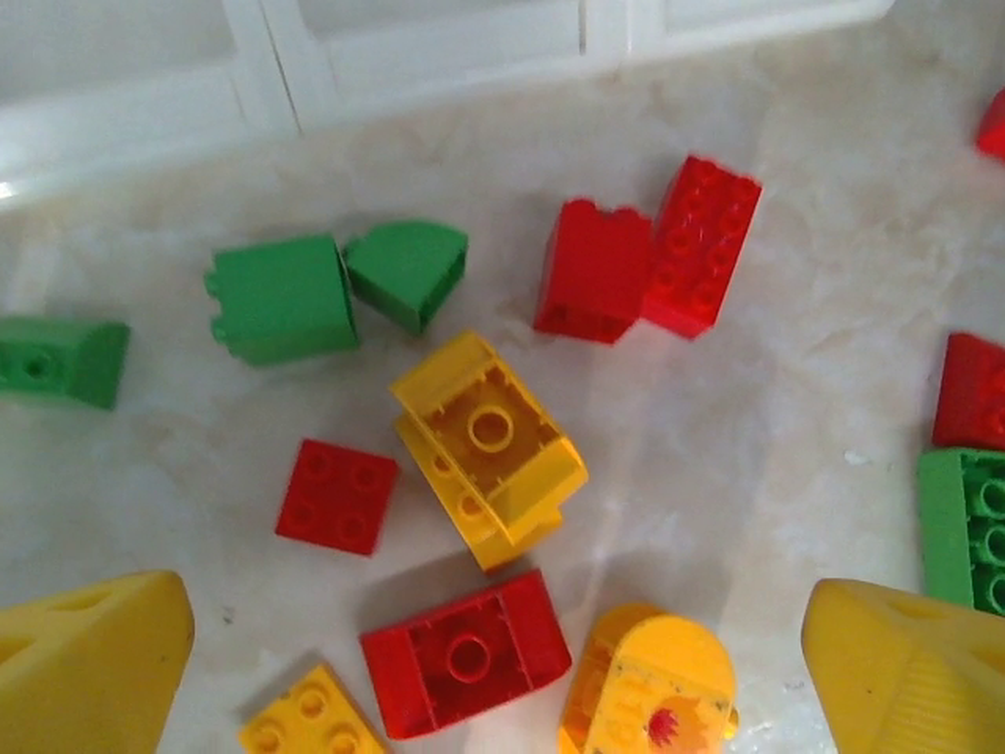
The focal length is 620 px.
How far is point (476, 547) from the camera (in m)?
0.20
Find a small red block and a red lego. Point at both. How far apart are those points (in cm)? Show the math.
Small red block: at (702, 223), depth ≈ 22.7 cm
Red lego: at (482, 651), depth ≈ 18.8 cm
Offset across the image ≈ 16.2 cm
Depth offset = 22.7 − 18.8 = 3.9 cm
Distance = √(offset across the image² + depth offset²) = √(16.2² + 3.9²) = 16.7 cm
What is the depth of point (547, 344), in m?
0.23
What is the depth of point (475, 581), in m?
0.21
